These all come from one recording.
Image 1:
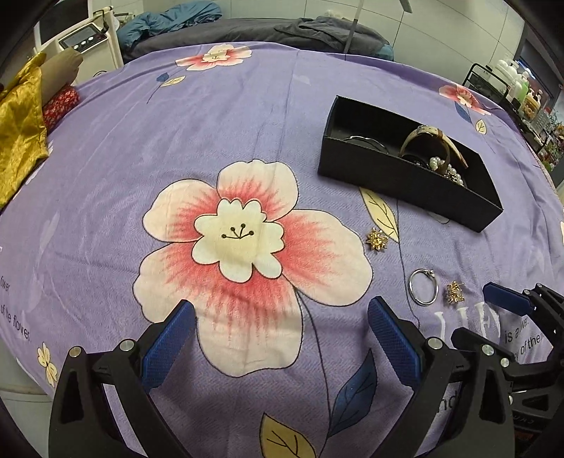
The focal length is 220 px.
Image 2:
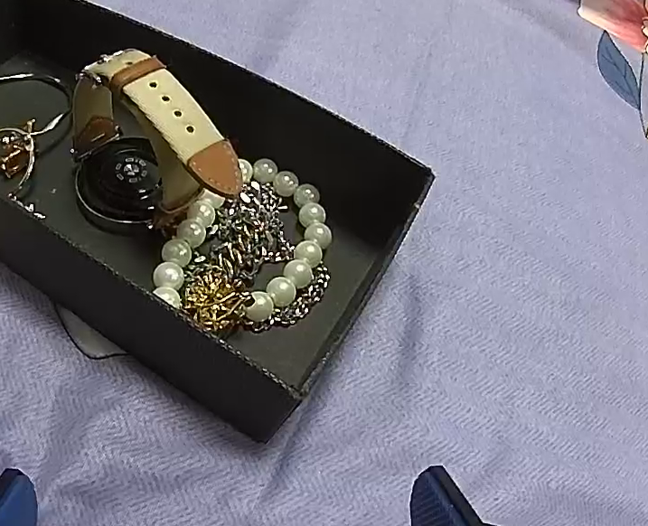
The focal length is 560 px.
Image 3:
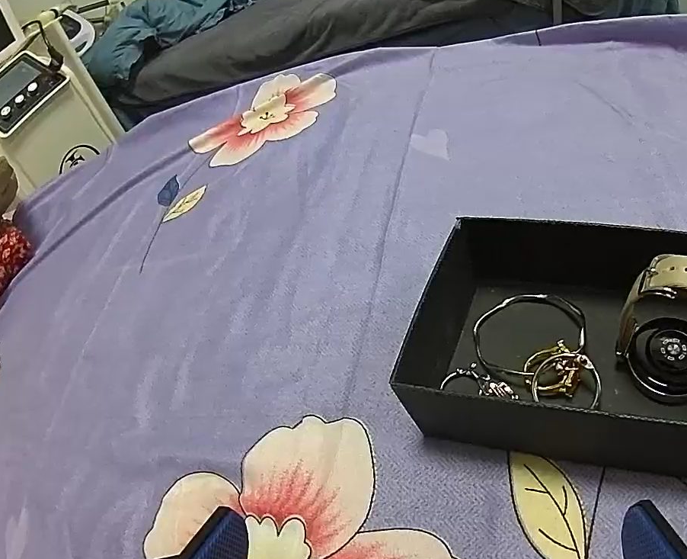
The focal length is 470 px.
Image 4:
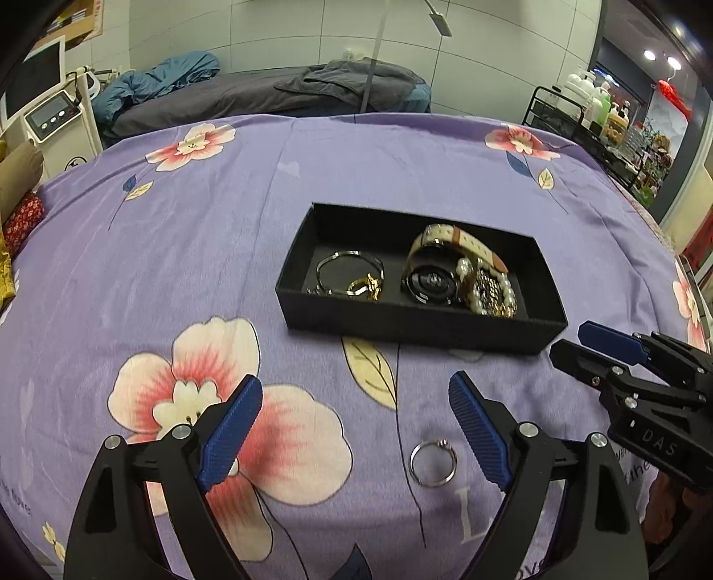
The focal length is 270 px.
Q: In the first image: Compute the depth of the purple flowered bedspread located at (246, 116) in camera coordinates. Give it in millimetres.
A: 221 millimeters.
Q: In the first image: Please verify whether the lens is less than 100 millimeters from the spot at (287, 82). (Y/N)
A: N.
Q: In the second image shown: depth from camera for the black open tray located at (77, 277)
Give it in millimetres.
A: 142 millimeters.
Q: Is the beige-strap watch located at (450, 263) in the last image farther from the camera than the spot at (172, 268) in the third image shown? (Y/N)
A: N.
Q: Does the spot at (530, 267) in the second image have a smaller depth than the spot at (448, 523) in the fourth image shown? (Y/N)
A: N.
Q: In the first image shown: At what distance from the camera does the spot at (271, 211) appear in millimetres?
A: 158 millimeters.
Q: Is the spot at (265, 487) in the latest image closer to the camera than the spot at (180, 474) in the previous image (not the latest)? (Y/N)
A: Y.
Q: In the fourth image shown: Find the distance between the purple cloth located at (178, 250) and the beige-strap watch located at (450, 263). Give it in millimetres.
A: 253 millimeters.
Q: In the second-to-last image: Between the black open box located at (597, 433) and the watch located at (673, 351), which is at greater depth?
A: The watch.
